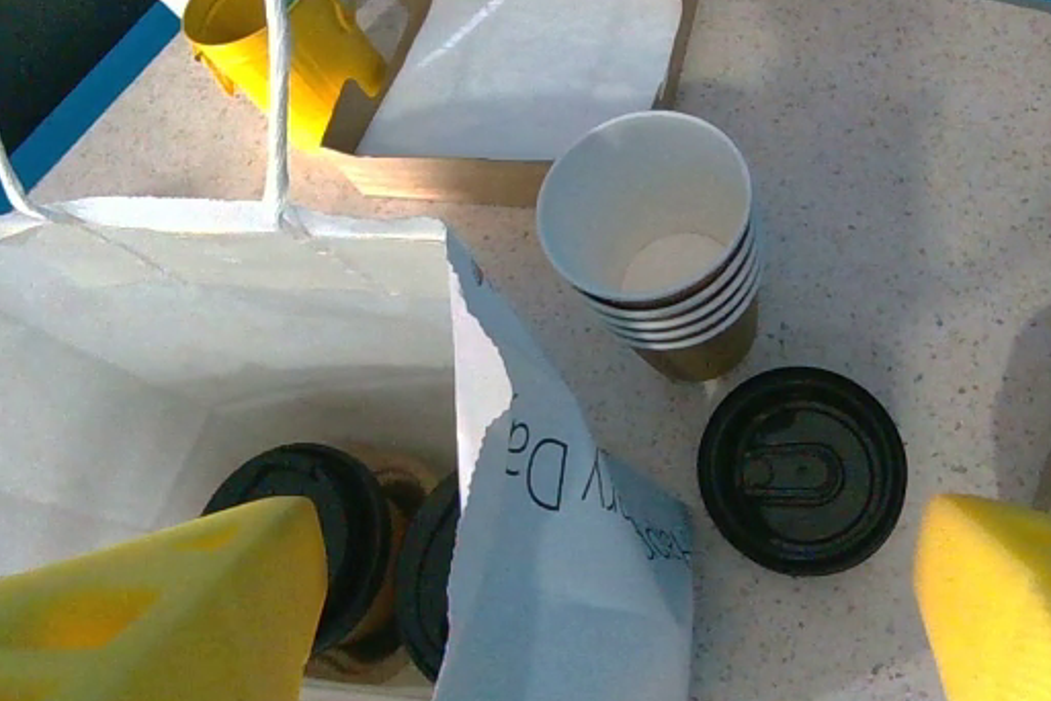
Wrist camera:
(1) Is the black lid at (800, 456)'s width under 0.056 meters? Answer in JSON.
Solution: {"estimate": false}
(2) Estimate how far the bag at (144, 343) lies from the black lid at (800, 456) in the physical scene. (in meters) Answer in JSON.
Solution: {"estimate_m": 0.279}
(3) Seen from the camera, which is farther off, the black lid at (800, 456) or the bag at (144, 343)? Answer in JSON.
Solution: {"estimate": "black lid"}
